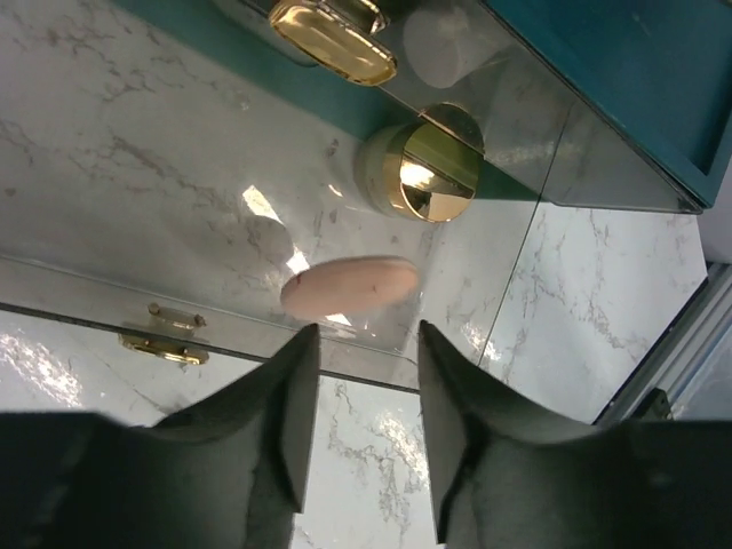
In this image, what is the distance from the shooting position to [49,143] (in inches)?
7.85

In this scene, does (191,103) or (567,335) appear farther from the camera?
(567,335)

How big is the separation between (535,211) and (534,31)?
25.3 cm

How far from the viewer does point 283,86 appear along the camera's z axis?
24.5 centimetres

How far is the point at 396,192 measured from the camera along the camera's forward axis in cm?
24.3

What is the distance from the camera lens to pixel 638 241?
0.452 m

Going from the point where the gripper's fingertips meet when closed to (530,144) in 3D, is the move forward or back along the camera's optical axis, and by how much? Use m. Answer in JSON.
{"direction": "forward", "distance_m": 0.040}

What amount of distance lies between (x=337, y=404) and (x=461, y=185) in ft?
0.534

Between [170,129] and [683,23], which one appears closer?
[683,23]

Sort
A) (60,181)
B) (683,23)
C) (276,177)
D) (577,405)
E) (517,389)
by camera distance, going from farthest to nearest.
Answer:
(577,405) → (517,389) → (276,177) → (60,181) → (683,23)

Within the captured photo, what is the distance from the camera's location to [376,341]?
30.9 centimetres

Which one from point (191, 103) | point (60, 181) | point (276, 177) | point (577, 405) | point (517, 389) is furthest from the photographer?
point (577, 405)

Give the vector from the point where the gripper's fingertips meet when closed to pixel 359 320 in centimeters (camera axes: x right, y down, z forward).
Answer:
(-0.7, 1.1, 14.9)

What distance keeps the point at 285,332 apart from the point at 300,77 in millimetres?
147

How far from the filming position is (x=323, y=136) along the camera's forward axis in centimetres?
26.4

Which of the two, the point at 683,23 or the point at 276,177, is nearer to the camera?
the point at 683,23

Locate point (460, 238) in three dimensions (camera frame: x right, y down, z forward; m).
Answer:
(0.065, -0.028, 0.331)

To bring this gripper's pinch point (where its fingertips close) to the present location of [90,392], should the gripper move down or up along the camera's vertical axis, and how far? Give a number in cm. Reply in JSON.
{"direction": "down", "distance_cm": 4.0}

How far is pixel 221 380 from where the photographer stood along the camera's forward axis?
25.8cm

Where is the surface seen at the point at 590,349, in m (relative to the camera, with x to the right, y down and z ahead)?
(0.216, 0.072, 0.441)

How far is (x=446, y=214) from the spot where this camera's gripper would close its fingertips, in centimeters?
12.6

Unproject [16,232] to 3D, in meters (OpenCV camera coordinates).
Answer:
(-0.160, -0.020, 0.199)

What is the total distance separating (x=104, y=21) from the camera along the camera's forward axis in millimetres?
202

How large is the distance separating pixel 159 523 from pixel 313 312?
126mm

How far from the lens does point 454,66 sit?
0.151 m

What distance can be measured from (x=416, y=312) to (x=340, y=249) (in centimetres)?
7.8

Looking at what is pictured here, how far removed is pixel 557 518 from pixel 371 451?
11.68 inches
